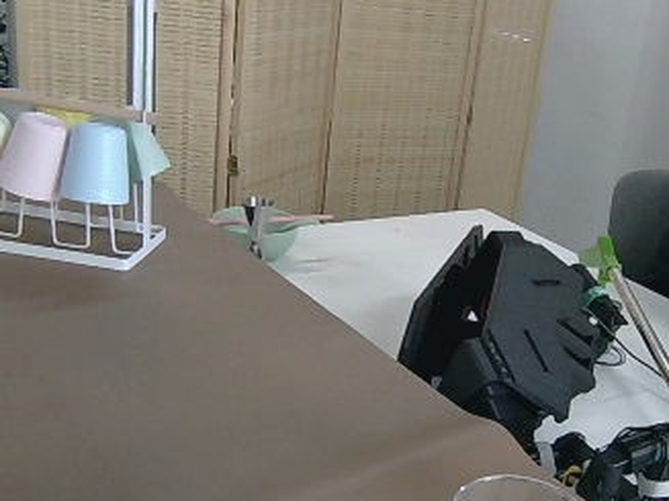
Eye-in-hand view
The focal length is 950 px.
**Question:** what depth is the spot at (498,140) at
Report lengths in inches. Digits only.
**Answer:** 106.0

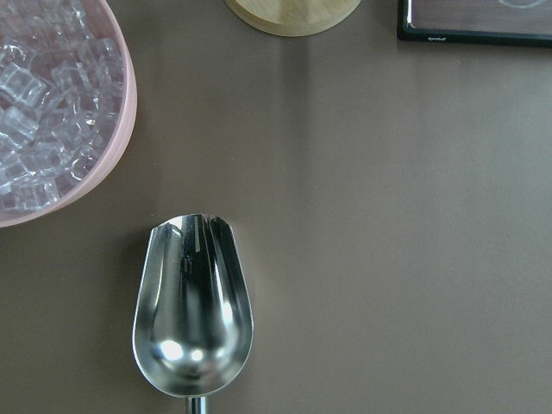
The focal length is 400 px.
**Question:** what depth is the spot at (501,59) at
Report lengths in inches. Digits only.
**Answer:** 14.3

